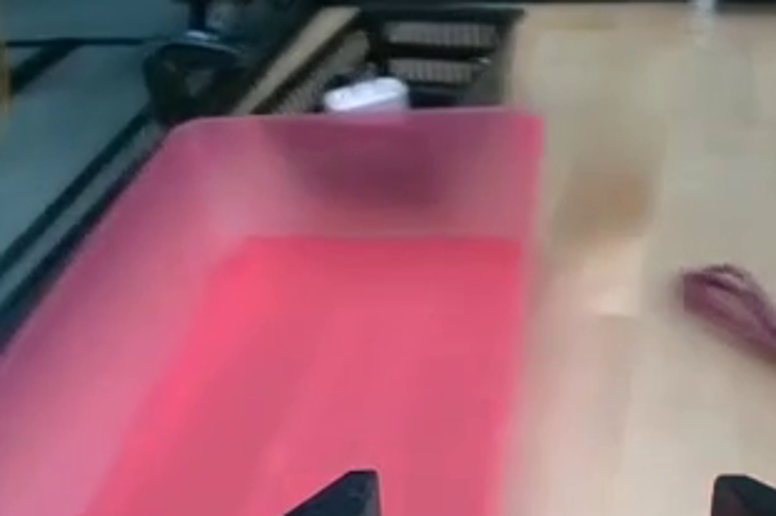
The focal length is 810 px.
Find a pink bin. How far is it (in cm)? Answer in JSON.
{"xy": [263, 347], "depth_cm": 38.2}
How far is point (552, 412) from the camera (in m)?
0.34
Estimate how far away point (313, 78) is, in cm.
48.8
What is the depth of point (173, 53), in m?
0.57
